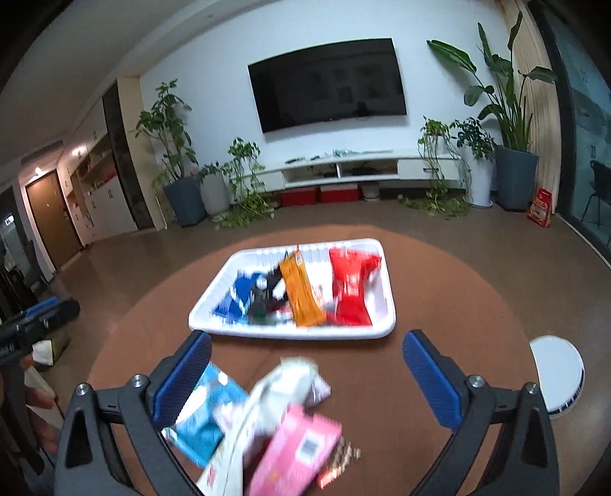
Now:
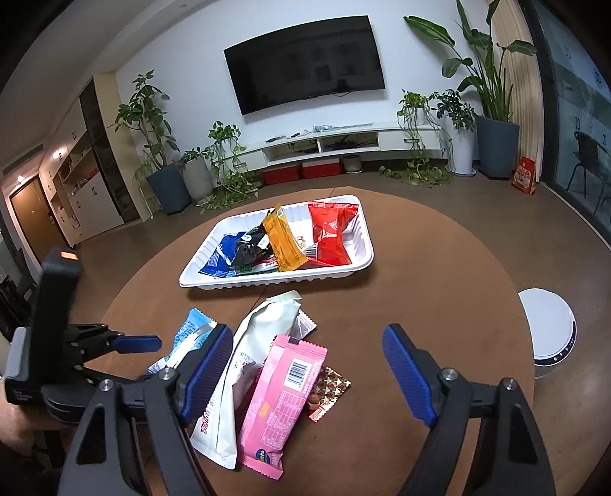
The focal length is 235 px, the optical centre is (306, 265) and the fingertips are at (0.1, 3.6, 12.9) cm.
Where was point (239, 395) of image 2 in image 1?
[249, 461]
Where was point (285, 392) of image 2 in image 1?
[296, 464]
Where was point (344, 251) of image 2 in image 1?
[364, 309]
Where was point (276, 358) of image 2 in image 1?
[289, 430]
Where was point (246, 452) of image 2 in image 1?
out of view
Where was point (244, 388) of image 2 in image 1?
[254, 455]
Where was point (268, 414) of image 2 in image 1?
[277, 481]
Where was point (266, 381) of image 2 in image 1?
[277, 451]
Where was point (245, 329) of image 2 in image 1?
[259, 396]
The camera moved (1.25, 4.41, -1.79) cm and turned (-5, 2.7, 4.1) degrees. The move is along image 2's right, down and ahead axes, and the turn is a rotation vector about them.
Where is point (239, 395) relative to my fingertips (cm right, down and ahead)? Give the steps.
Same point in image 1: (249, 461)
Lens distortion: too large to triangulate
Estimated depth: about 16.3 cm
Right of the camera: about -5.5 cm
Down from the camera: about 10.6 cm
From the fingertips = (right, down, depth) - fingertips = (-5.5, 10.6, 16.3) - (0.1, 3.6, 12.9) = (-5.6, 7.0, 3.4) cm
Between the fingers? no
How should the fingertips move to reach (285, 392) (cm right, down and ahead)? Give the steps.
Same point in image 1: (296, 464)
Lens distortion: too large to triangulate
Estimated depth: about 15.8 cm
Right of the camera: about -1.6 cm
Down from the camera: about 9.7 cm
From the fingertips = (right, down, depth) - fingertips = (-1.6, 9.7, 15.8) - (0.1, 3.6, 12.9) = (-1.7, 6.1, 2.9) cm
Between the fingers? no
